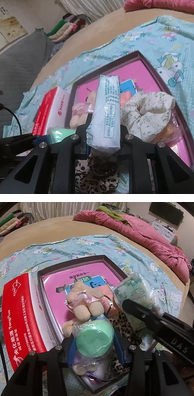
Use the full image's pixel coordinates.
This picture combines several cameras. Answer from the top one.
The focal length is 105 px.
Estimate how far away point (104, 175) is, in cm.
9.4
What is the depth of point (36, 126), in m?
0.199
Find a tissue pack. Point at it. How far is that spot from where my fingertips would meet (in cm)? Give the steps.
Where the fingertips would meet: at (103, 118), depth ≈ 12.9 cm
Tissue pack: at (107, 112), depth ≈ 8.0 cm
Ahead = object depth − fingertip depth = 8.0 − 12.9 = -4.9 cm
Right of the fingertips ≈ 0.3 cm
Down from the fingertips ≈ -1.8 cm
Distance = √(ahead² + right² + down²) = √((-4.9)² + 0.3² + (-1.8)²) = 5.2 cm
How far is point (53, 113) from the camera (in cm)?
21.4
